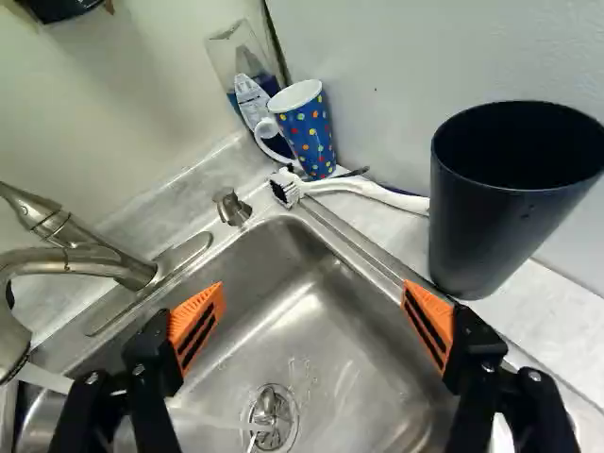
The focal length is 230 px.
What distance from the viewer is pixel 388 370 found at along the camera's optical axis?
38.4 cm

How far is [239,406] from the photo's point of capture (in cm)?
43.4

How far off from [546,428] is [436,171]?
0.13m

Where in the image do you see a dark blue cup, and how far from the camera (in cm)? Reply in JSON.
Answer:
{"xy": [491, 237], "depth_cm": 14.6}

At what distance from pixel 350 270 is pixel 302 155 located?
0.694 feet

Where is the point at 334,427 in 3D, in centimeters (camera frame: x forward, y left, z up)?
(37.2, -4.0, -32.3)

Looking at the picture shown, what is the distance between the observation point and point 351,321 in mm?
448

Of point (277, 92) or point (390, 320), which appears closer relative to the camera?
point (390, 320)

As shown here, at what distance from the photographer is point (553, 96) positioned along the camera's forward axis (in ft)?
0.49

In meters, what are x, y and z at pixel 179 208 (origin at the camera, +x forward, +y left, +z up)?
(0.447, 0.261, 0.055)

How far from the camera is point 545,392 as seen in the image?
0.295ft

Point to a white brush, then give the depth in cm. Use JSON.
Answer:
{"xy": [363, 189], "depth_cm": 35.3}

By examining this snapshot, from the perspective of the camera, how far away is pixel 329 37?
278 mm

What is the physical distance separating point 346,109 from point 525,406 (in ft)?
1.19

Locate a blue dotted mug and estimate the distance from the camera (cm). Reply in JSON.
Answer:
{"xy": [310, 128], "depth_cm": 34.6}

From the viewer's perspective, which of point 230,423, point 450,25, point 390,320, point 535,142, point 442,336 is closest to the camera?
point 442,336

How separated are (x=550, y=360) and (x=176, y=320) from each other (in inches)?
11.98

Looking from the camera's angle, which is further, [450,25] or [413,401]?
[413,401]

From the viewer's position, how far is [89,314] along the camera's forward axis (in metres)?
0.40

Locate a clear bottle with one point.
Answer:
[250, 79]

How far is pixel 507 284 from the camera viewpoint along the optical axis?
23.6cm
